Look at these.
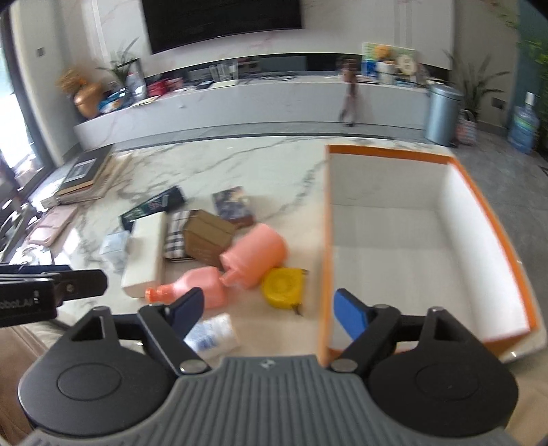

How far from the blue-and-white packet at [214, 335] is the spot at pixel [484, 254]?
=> 0.358 meters
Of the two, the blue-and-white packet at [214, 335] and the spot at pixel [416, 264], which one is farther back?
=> the spot at pixel [416, 264]
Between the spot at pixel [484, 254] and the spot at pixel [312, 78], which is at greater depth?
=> the spot at pixel [312, 78]
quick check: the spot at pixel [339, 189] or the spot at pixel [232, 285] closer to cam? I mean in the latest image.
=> the spot at pixel [232, 285]
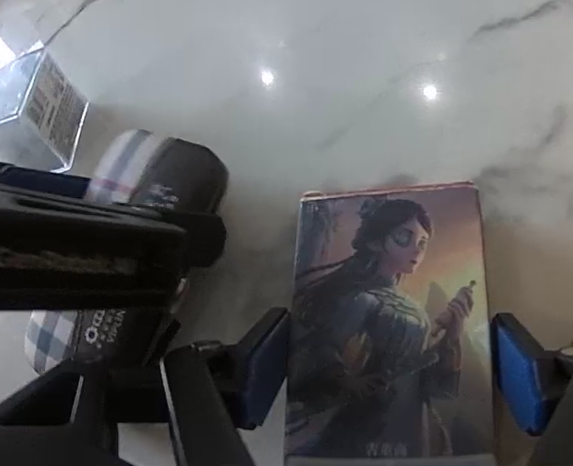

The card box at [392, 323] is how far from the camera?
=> 0.125 meters
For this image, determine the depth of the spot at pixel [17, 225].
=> 0.111 meters
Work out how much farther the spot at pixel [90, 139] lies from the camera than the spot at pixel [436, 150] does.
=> 0.072 meters
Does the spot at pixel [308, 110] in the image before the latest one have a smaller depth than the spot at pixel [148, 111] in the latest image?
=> no
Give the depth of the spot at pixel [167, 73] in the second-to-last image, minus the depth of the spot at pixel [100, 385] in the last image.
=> 1.656 meters
